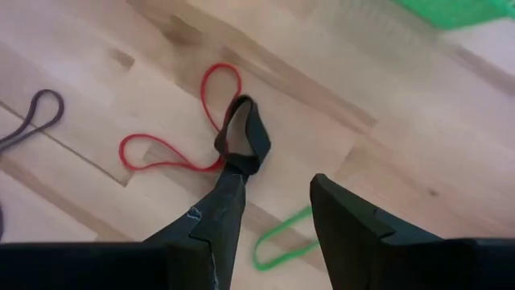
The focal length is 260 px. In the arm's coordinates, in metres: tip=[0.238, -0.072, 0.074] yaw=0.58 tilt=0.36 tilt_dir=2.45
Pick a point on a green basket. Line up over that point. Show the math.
Green basket: pixel (451, 14)
Where the gripper would land: (283, 165)
Gap right in the image: about 0.110 m
Gap up in the image: about 0.101 m
Image right, in the arm's axes = (cos(yaw), sin(yaw)) = (cos(0.58), sin(0.58)) = (0.836, 0.548)
Image up, in the arm's axes = (-sin(yaw), cos(yaw)) = (-0.548, 0.836)
Move = gap right * image right + gap up * image up = 0.110 * (0.836, 0.548) + 0.101 * (-0.548, 0.836) = (0.037, 0.145) m
New position = tip + move = (0.238, -0.072) + (0.037, 0.145) = (0.275, 0.073) m
Distance to move = sqrt(0.037^2 + 0.145^2) = 0.150 m
Lined up before moving (within 0.02 m)? 0.150 >= 0.02, so no
